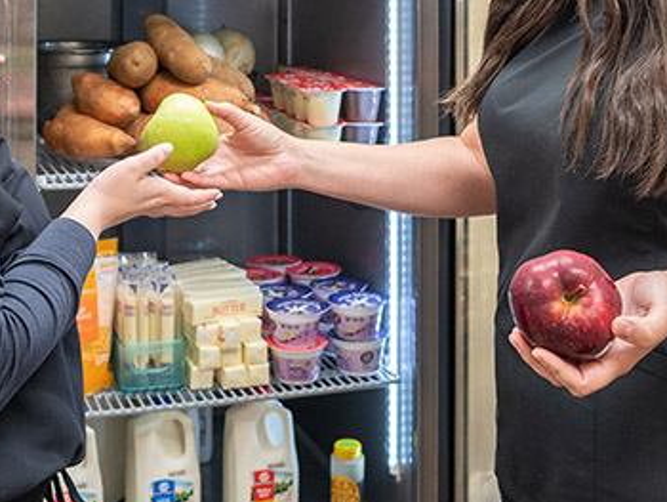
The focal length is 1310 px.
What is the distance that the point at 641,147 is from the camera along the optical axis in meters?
1.29

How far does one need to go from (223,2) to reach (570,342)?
1698 millimetres

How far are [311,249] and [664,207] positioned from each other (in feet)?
4.97

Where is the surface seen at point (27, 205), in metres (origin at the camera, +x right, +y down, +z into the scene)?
(-0.36, -0.05, 1.54)

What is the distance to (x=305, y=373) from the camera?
93.9 inches

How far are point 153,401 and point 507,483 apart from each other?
914 mm

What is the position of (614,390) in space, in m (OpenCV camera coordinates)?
(0.30, 0.14, 1.42)

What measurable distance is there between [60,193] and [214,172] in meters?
0.77

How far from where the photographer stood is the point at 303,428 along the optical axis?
9.69ft

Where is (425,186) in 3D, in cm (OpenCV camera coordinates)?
(13, -9, 182)

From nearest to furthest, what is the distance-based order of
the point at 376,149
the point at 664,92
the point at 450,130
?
the point at 664,92
the point at 376,149
the point at 450,130

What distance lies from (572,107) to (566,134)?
0.03 meters

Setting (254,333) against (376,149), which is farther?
(254,333)

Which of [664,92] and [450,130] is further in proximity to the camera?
[450,130]

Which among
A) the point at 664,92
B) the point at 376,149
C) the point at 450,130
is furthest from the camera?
the point at 450,130

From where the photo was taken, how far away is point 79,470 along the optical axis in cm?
237

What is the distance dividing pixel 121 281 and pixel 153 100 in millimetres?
333

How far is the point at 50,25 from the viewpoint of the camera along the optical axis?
8.59 feet

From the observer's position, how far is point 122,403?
2.28 meters

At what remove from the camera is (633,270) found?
1.38 metres

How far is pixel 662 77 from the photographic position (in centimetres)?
130

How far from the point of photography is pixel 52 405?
4.76 ft

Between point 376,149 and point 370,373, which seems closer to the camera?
point 376,149
